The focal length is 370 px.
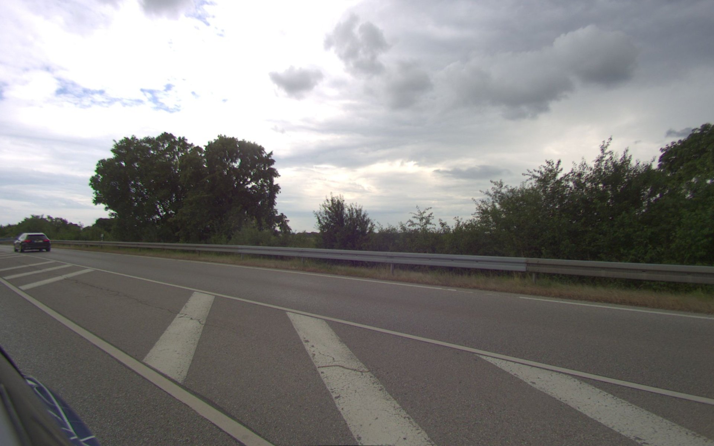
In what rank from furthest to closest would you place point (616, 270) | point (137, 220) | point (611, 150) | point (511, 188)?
point (137, 220), point (511, 188), point (611, 150), point (616, 270)

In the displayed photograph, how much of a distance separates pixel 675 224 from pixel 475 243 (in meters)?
4.71

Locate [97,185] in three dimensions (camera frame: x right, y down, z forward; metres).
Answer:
(-20.79, -2.89, 30.42)

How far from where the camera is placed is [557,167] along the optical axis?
1068 cm

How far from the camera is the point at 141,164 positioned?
102 ft

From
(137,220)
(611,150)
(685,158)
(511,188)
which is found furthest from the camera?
(137,220)

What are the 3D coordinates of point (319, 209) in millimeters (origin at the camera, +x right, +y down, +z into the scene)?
(-1269, -504, 15033)

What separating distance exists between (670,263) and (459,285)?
176 inches

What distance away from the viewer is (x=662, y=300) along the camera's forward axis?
6.69 meters

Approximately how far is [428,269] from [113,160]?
29.6 metres

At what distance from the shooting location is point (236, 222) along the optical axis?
25.4 m

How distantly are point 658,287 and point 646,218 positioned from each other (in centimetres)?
152

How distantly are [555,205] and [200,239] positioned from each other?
86.6ft

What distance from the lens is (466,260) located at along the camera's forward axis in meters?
9.53

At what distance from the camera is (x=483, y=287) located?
8610mm

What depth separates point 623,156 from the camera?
9.30 m

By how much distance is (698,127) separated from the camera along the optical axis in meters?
23.3

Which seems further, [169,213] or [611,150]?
[169,213]

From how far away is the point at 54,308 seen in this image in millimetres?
7162

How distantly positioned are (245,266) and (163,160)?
64.9 feet

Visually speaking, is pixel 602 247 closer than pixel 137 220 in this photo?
Yes

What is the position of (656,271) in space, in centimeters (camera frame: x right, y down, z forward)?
(581, 92, 705)

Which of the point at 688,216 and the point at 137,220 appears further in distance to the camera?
the point at 137,220
